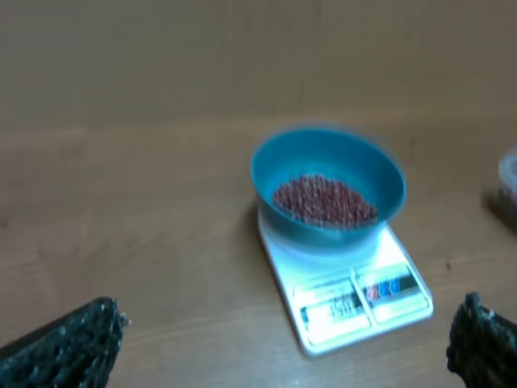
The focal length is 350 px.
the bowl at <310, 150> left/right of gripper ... right
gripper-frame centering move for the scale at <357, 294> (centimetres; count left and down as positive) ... -6.9, 18.4
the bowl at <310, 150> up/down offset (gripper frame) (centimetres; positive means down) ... 7.4
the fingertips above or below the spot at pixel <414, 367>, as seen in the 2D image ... above
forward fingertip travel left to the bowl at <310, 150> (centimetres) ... 35.6
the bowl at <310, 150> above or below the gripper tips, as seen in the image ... above
